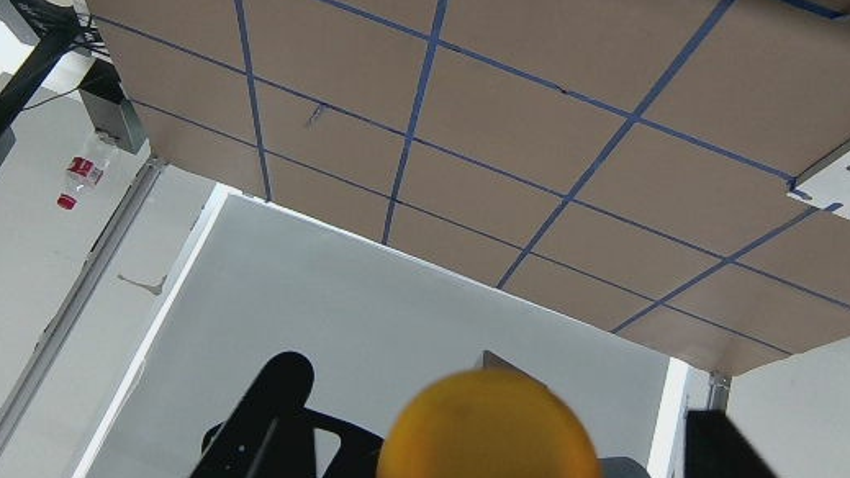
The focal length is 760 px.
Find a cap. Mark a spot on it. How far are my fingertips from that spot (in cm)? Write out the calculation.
Where the fingertips would meet: at (496, 444), depth ≈ 16.0 cm
Cap: at (487, 467), depth ≈ 12.1 cm
Ahead = object depth - fingertip depth = 12.1 - 16.0 = -3.9 cm
Right of the fingertips ≈ -0.4 cm
Down from the fingertips ≈ -1.0 cm
Distance = √(ahead² + right² + down²) = √((-3.9)² + (-0.4)² + (-1.0)²) = 4.0 cm
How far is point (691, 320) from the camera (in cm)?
130.5
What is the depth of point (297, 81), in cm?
103.0
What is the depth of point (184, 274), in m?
2.533
